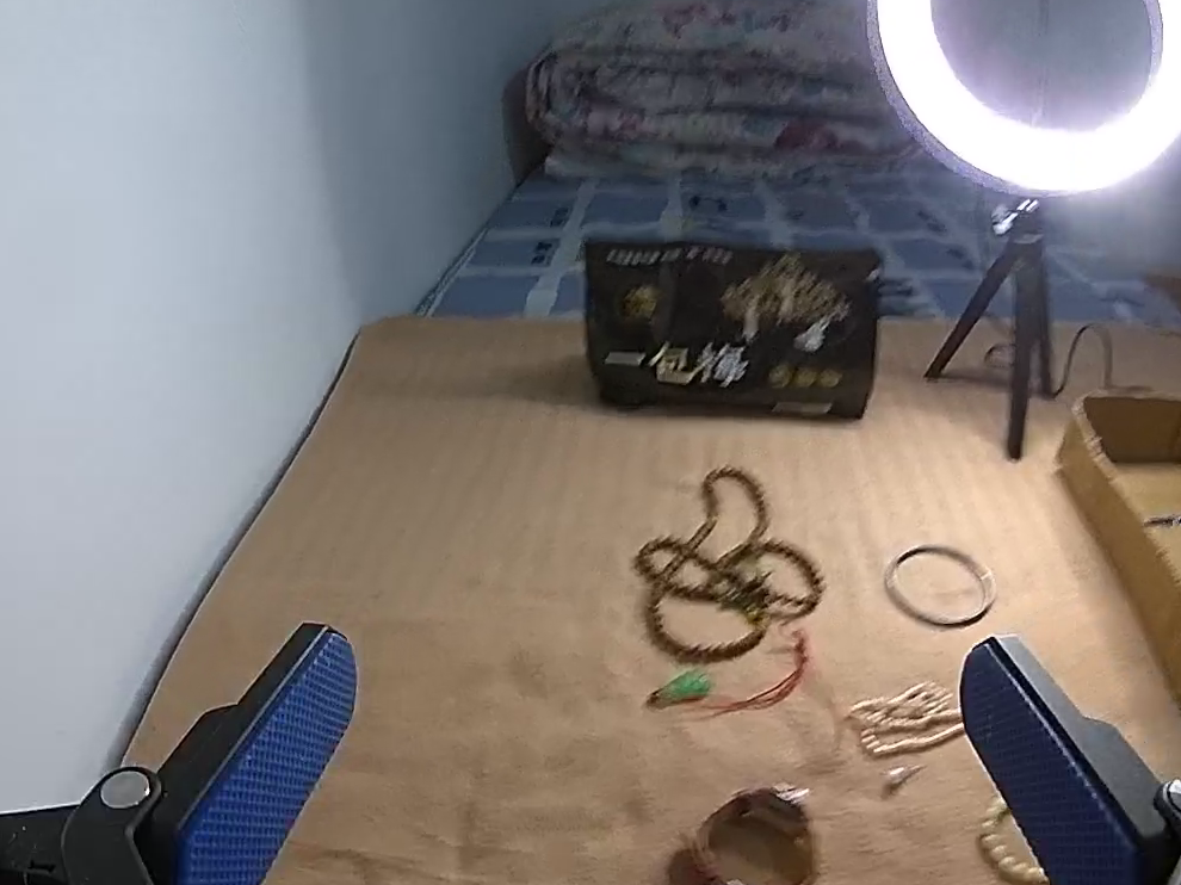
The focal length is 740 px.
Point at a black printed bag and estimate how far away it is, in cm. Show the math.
Pixel: (733, 328)
Endpoints: (584, 321), (876, 335)
Apparent span = √((876 − 584)² + (335 − 321)²) = 292 px
Real span ≈ 23.3 cm
Depth = focal length × real span / apparent span = 740 × 23.3 / 292 = 59.0 cm
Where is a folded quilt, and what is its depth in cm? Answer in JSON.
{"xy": [706, 79], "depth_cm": 116.1}
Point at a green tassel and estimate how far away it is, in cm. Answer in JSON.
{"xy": [684, 688], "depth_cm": 38.1}
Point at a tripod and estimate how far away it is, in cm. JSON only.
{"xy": [1043, 22], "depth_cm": 41.3}
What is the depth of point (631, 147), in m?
1.220
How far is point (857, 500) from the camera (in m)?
0.511
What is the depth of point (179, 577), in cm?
42.2
